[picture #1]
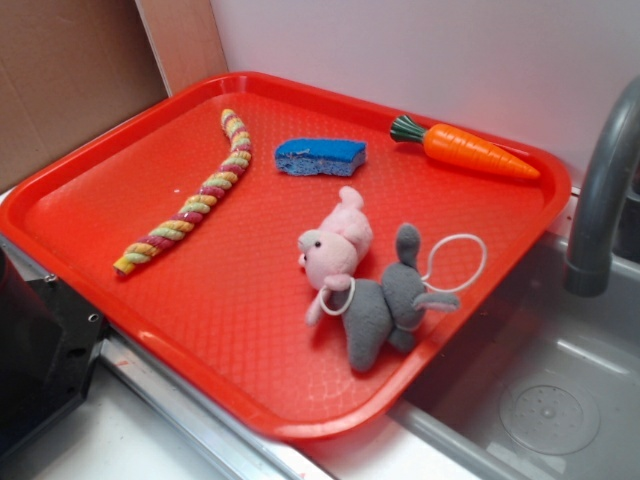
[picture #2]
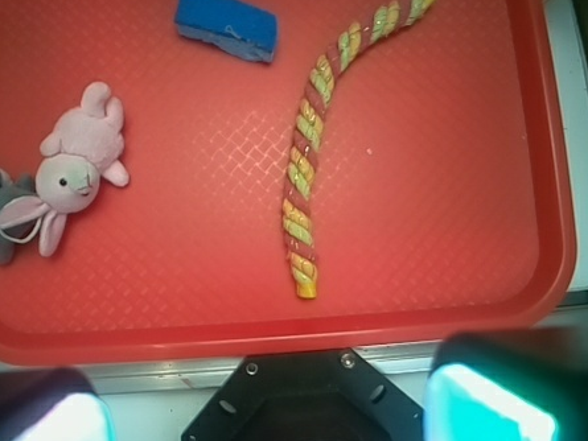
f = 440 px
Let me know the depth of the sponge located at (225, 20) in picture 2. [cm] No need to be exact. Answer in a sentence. The depth of the sponge located at (225, 20) in picture 2 is 28 centimetres.
